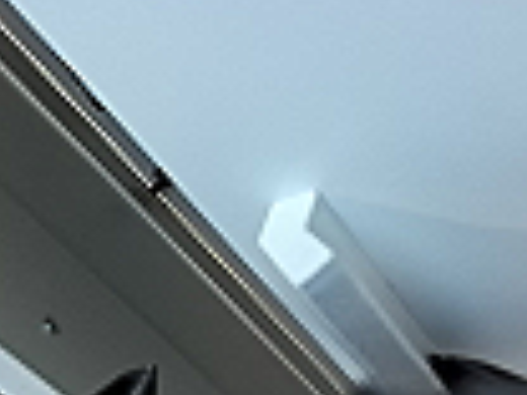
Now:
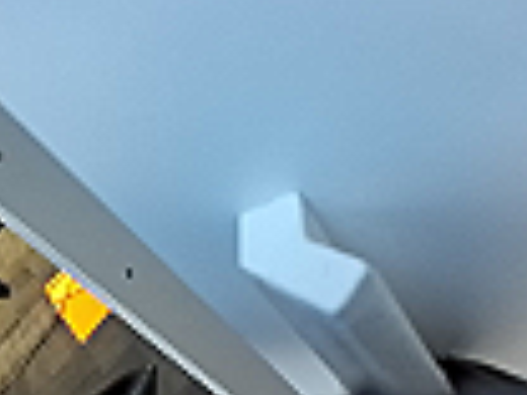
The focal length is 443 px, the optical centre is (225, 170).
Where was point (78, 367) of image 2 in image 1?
out of view
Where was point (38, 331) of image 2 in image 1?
out of view
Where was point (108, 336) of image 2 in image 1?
out of view
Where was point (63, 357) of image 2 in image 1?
out of view
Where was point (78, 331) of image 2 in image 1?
out of view
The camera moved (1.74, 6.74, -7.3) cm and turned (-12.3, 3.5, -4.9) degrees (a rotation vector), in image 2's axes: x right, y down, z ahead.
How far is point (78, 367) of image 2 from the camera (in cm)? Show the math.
Match in image 1: out of view, so can't triangulate
Estimated depth ~ 174.9 cm
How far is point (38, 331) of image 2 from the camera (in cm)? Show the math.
Match in image 1: out of view, so can't triangulate
Estimated depth ~ 204.6 cm
